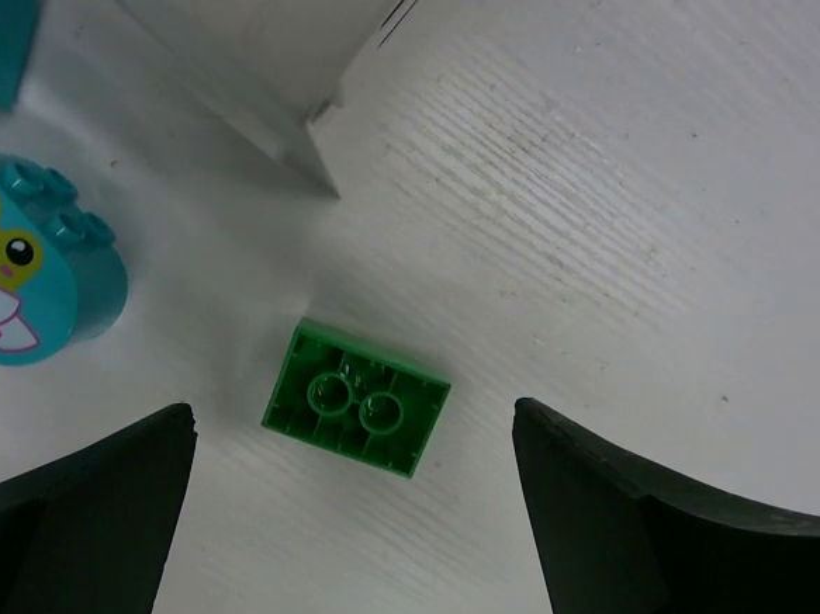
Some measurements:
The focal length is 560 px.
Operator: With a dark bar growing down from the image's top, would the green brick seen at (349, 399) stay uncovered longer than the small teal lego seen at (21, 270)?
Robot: Yes.
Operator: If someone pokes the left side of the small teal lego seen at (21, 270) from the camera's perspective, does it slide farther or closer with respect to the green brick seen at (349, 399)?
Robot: Closer.
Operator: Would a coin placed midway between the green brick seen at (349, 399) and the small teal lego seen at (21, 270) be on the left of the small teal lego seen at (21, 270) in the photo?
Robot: No.
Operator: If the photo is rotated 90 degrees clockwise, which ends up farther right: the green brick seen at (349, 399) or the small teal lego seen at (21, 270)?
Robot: The small teal lego.
